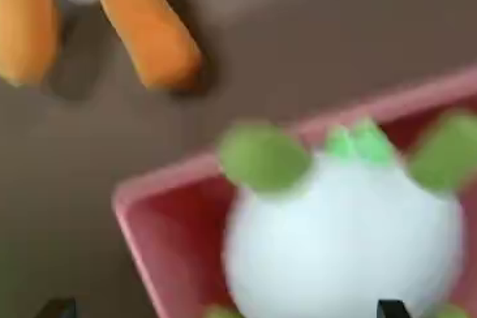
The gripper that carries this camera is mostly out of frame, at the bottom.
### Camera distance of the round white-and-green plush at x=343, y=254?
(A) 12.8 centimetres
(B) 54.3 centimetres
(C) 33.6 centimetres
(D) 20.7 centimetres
(D)

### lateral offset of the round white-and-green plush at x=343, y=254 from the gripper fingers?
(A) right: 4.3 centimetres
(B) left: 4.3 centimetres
(A)

